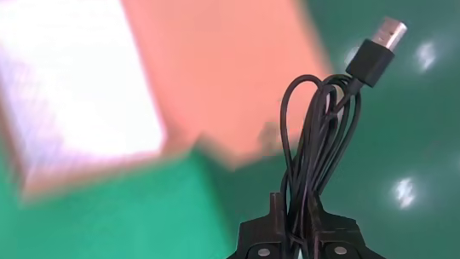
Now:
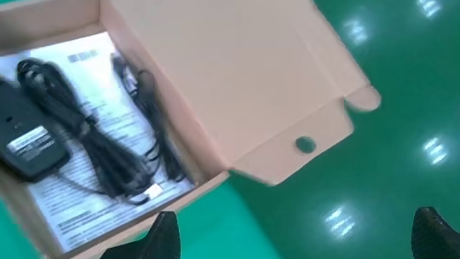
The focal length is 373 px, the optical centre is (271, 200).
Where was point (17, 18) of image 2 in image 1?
out of view
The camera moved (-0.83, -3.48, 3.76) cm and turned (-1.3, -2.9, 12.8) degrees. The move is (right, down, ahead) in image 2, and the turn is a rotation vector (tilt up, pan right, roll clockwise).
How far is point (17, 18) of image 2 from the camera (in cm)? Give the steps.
In image 1: out of view, so can't triangulate
Depth by eye ~ 35.6 cm
